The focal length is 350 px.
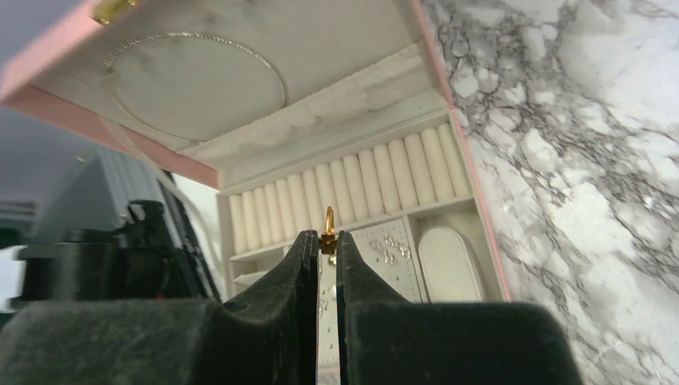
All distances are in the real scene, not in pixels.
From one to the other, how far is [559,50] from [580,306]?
215 millimetres

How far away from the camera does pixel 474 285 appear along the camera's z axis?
0.731 ft

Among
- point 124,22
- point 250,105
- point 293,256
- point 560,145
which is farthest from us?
point 560,145

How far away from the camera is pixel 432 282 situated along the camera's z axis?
23.4cm

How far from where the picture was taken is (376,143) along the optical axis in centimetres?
28.3

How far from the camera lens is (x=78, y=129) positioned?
23.3 centimetres

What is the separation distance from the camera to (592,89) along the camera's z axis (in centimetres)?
28.5

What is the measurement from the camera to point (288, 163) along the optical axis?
1.001ft

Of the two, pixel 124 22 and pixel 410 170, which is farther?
pixel 410 170

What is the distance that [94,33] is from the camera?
16.0 centimetres

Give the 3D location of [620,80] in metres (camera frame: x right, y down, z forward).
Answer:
(0.226, -0.092, 0.277)

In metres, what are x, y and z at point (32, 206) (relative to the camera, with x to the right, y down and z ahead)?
(-0.572, 0.022, 0.635)

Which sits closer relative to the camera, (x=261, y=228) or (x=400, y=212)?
(x=400, y=212)

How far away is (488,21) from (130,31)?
305 mm

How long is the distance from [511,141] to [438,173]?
0.095 meters

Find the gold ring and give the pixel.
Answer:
(328,228)

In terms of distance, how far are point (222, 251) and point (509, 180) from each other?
263 mm

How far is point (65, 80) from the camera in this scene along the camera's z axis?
0.673ft
